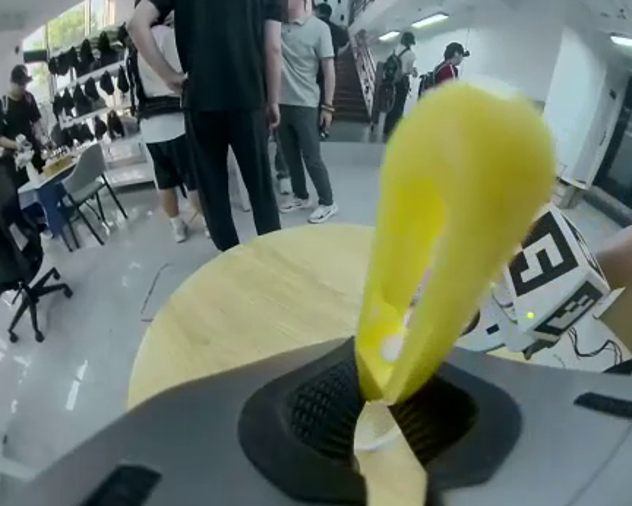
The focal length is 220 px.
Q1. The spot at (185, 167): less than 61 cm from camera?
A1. no

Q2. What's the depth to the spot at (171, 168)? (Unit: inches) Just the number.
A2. 53.4

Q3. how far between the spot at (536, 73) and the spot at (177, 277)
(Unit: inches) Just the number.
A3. 168.5

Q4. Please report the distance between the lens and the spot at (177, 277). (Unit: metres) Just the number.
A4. 1.391

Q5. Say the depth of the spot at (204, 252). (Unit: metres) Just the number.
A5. 1.564

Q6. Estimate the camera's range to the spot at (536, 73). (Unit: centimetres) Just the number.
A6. 133.5

